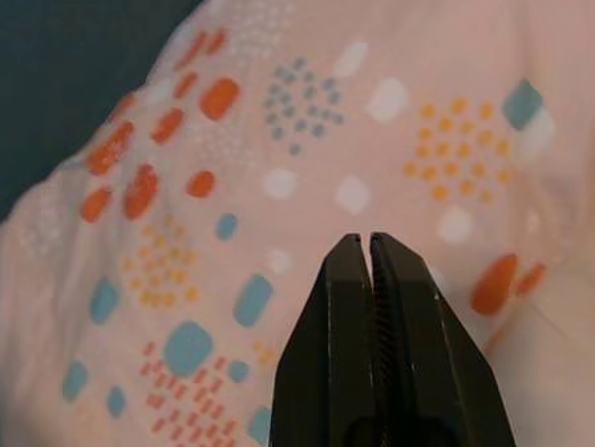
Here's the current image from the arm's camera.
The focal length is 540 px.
The estimated distance from the surface at (526, 45) to the surface at (15, 274) is 14.9 inches.
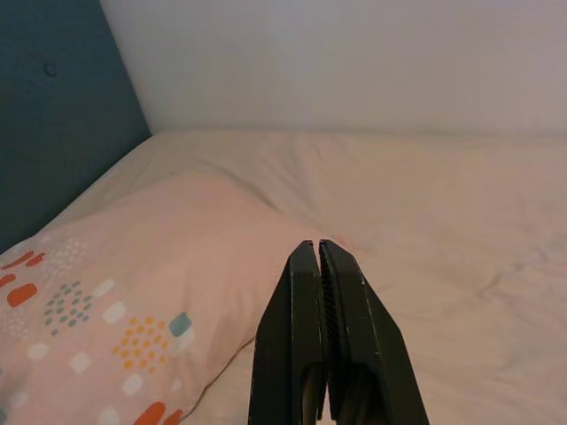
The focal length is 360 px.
The estimated distance from the surface at (190, 378) to the surface at (381, 353) is 15.0 inches.
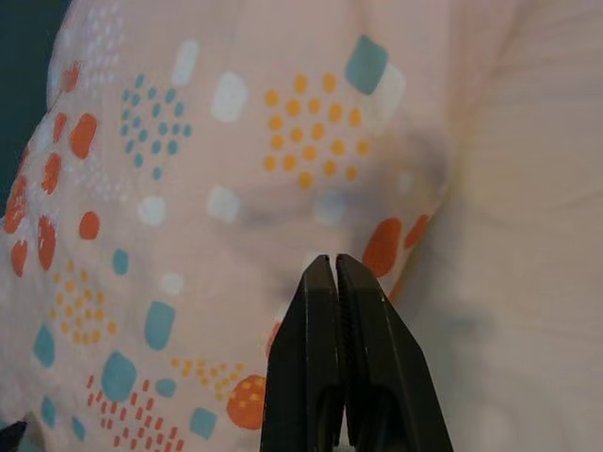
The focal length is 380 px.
The estimated distance from the surface at (546, 191) to the surface at (531, 332) is 3.2 inches.
